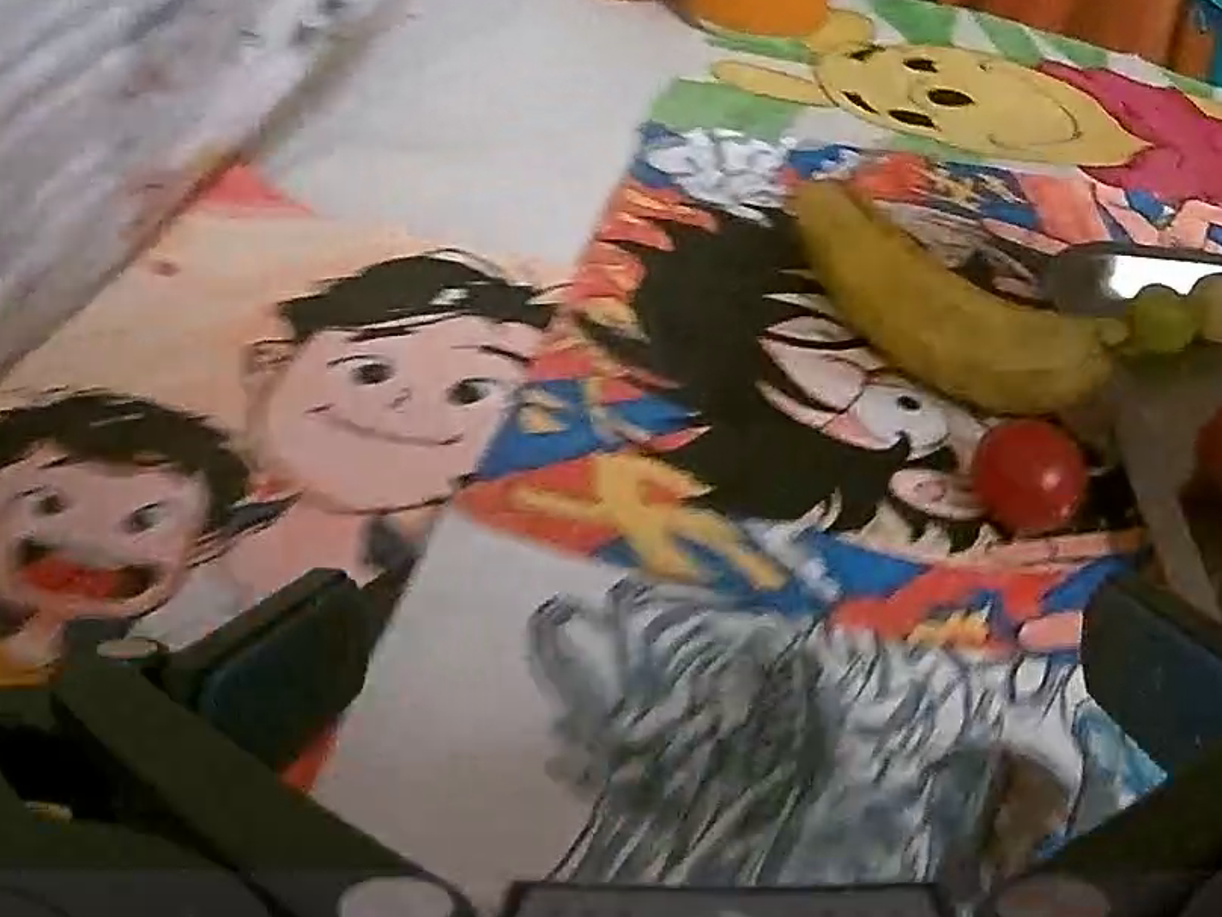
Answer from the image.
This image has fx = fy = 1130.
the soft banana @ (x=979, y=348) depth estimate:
31 cm.
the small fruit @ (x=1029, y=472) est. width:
3 cm.
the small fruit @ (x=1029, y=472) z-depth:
28 cm.
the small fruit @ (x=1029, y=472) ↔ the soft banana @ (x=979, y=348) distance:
5 cm.
